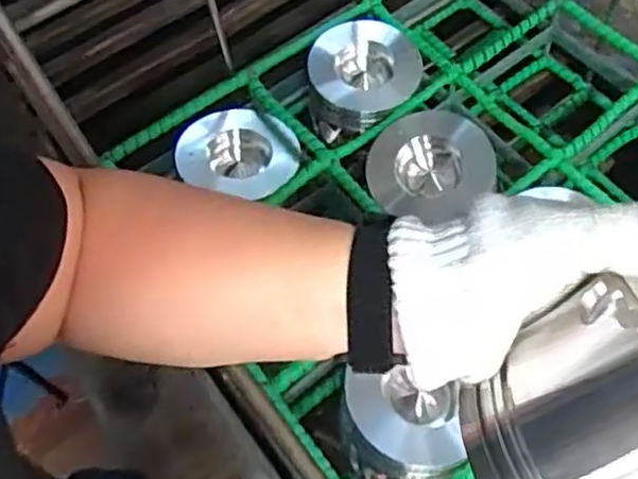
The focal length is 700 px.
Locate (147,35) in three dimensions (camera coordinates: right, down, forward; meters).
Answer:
(-0.216, -0.260, 0.867)

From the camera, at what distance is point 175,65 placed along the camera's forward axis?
864mm

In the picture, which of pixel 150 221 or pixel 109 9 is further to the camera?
pixel 109 9

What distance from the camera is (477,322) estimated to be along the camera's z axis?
0.307m

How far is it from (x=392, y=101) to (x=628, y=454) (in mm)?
419

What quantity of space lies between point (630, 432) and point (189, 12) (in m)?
0.744

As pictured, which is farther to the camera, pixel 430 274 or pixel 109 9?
pixel 109 9

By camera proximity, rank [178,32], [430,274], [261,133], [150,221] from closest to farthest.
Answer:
[430,274]
[150,221]
[261,133]
[178,32]

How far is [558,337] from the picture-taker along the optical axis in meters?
0.308

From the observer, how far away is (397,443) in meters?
0.516

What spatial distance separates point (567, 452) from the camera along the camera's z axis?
31.3cm

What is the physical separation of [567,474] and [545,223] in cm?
11.2

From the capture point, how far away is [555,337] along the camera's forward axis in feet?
1.012

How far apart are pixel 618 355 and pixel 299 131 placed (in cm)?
40.3

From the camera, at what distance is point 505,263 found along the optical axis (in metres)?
0.289

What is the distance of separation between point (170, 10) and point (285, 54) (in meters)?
0.255

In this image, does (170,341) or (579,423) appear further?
(170,341)

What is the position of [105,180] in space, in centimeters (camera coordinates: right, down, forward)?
(-10.4, -3.1, 35.0)

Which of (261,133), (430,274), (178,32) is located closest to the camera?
(430,274)

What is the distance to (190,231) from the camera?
33.5 centimetres

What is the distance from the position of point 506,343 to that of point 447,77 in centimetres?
38.7

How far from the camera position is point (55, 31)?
0.875 meters

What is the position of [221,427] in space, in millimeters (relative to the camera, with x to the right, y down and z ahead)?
(-74, 143, 588)
